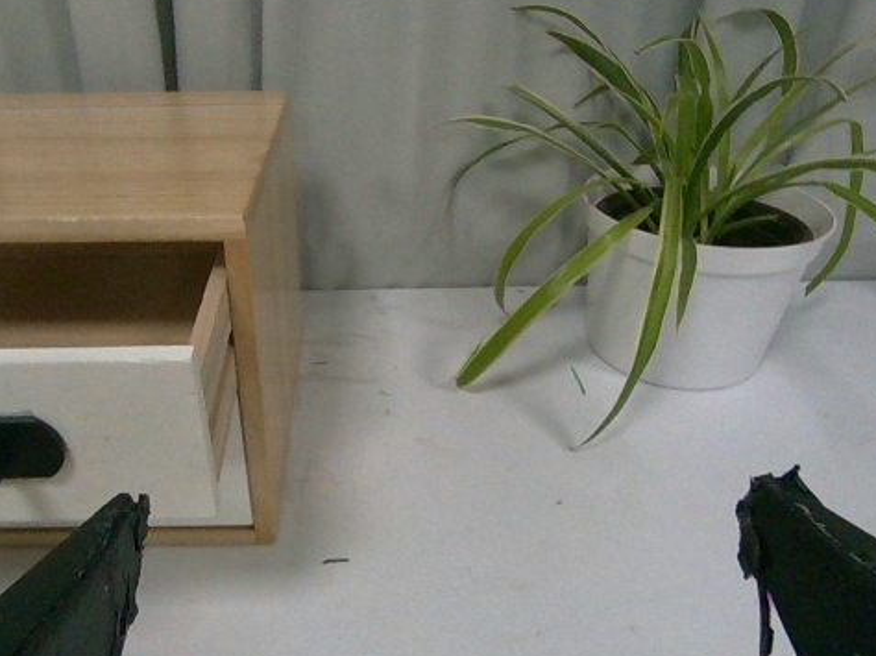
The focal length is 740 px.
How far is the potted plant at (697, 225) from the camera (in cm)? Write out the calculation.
Actual size ≈ 28.9 cm
Edge pixels: (695, 386), (700, 17)
Size in pixels = √((700 − 695)² + (386 − 17)²) = 369 px
Depth = focal length × actual size / size in pixels = 740 × 28.9 / 369 = 58.0 cm
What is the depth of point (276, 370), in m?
0.438
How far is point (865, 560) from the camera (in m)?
0.079
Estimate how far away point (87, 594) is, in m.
0.083
